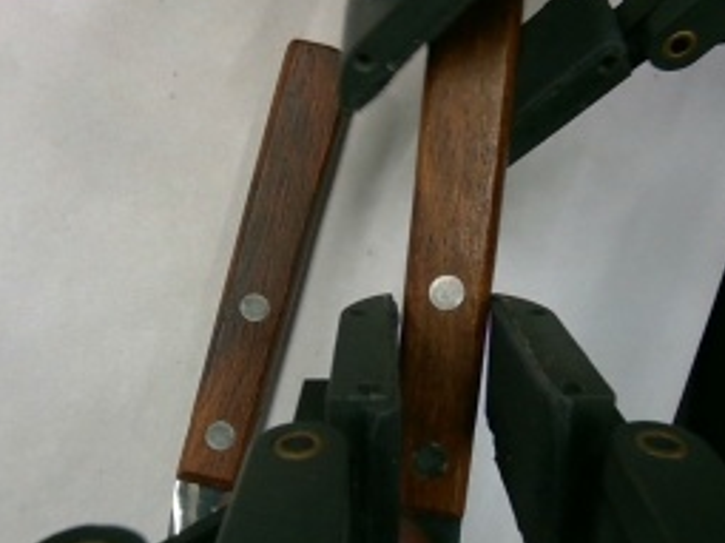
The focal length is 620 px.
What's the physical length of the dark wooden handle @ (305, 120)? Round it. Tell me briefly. From one end to the other, the dark wooden handle @ (305, 120) is roughly 10 cm.
